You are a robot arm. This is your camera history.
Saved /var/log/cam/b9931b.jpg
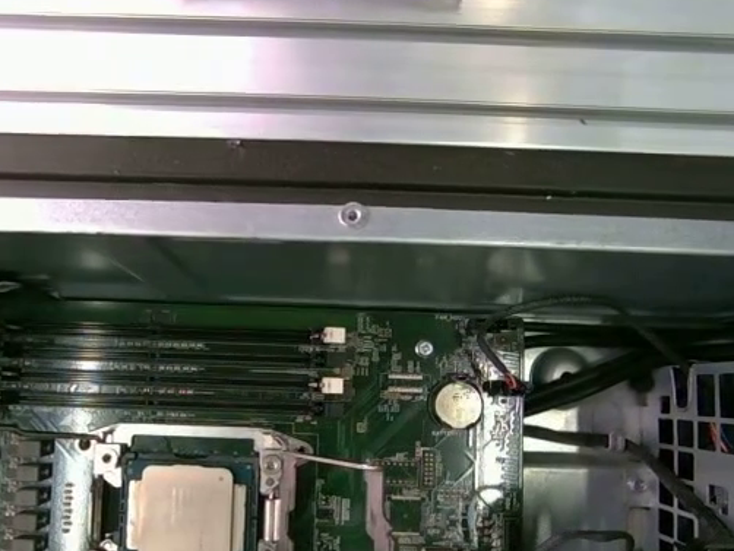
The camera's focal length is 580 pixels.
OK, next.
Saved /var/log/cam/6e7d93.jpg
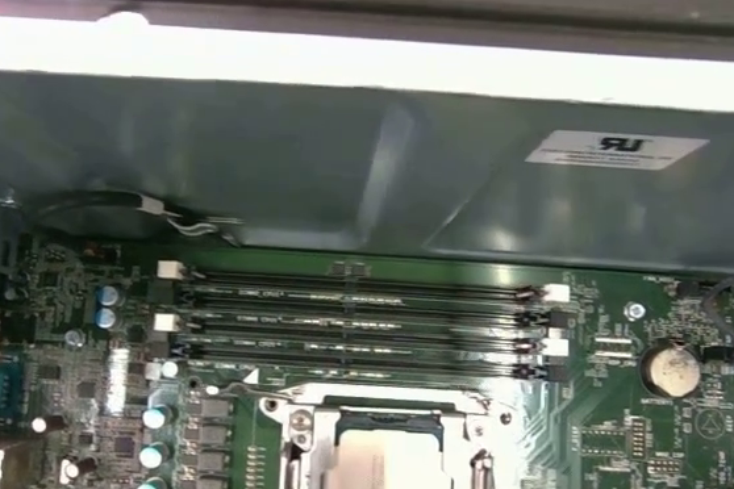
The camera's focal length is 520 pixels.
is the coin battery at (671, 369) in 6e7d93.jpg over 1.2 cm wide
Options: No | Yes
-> Yes
